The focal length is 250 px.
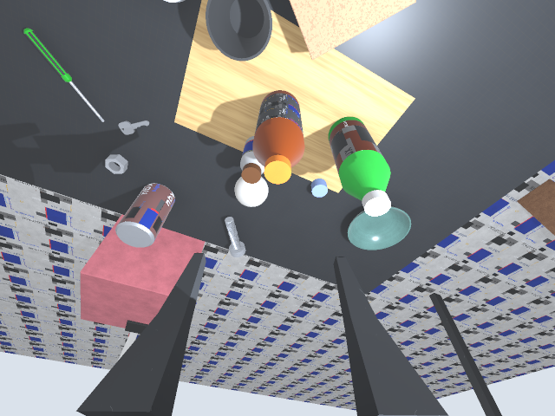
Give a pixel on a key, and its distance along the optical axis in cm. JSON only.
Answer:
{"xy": [131, 126], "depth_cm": 44.2}

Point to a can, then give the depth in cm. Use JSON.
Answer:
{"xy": [146, 216], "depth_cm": 45.2}

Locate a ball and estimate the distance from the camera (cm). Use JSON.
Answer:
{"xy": [251, 192], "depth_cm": 45.8}

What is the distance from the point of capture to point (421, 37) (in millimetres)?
352

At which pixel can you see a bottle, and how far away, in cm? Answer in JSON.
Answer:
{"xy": [278, 136], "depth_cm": 29.4}

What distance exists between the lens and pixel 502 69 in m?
0.375

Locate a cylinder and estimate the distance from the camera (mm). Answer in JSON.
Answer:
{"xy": [319, 187], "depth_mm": 495}

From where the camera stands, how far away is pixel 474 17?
337 mm

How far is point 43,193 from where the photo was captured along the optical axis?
59.12 inches

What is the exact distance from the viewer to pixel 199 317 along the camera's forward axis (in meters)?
2.472

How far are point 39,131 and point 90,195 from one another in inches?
5.77

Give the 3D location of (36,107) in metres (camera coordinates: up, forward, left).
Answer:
(0.169, 0.426, 0.404)

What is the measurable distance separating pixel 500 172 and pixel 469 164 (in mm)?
71

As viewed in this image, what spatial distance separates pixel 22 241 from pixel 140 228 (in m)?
2.069

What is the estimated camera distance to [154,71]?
0.387 metres

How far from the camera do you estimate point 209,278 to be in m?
2.036

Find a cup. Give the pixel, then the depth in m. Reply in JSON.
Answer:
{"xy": [239, 27], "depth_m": 0.345}

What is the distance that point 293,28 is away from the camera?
0.348m

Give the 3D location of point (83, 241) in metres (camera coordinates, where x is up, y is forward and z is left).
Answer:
(-0.233, 1.773, 1.353)

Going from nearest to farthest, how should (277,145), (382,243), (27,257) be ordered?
1. (277,145)
2. (382,243)
3. (27,257)

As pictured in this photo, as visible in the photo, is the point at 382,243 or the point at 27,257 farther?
the point at 27,257

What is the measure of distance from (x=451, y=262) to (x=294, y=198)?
1.825 m
